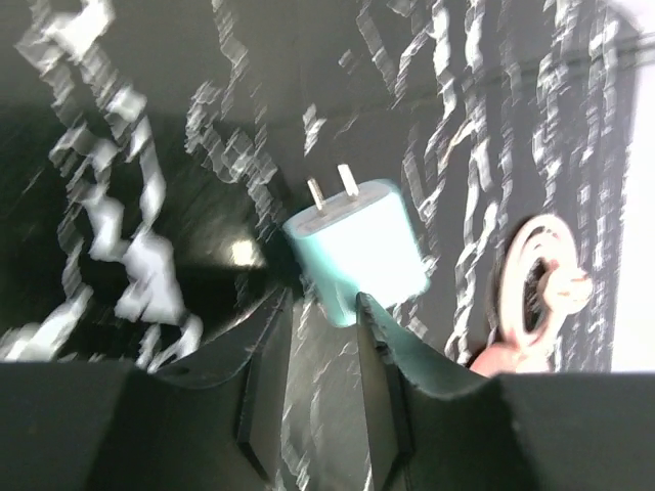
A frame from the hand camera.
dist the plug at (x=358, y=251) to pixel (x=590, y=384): 11.4cm
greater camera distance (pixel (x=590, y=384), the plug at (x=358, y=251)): the plug at (x=358, y=251)
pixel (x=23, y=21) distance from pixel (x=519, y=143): 28.5cm
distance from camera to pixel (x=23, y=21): 9.9cm
